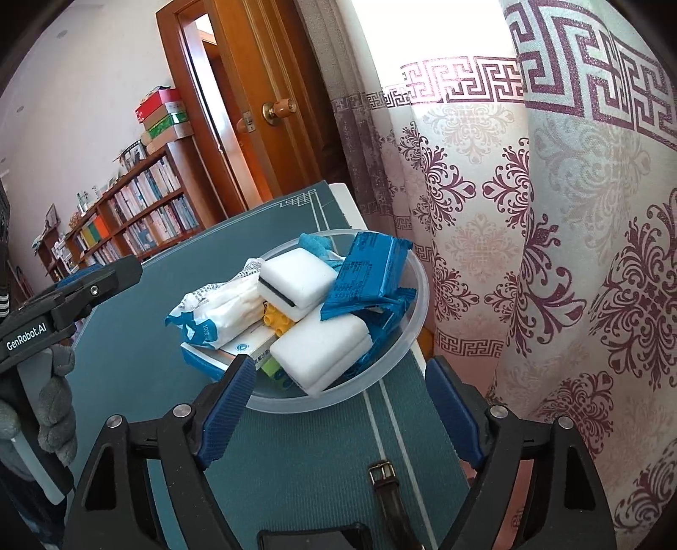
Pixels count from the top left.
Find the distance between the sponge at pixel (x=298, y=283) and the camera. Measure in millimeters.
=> 185
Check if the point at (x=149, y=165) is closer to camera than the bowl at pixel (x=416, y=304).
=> No.
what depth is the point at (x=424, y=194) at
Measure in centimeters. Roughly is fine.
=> 54
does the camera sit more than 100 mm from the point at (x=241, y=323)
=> Yes.
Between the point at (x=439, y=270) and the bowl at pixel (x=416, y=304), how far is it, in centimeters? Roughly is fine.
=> 18
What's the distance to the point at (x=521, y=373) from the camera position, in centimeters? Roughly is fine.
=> 14
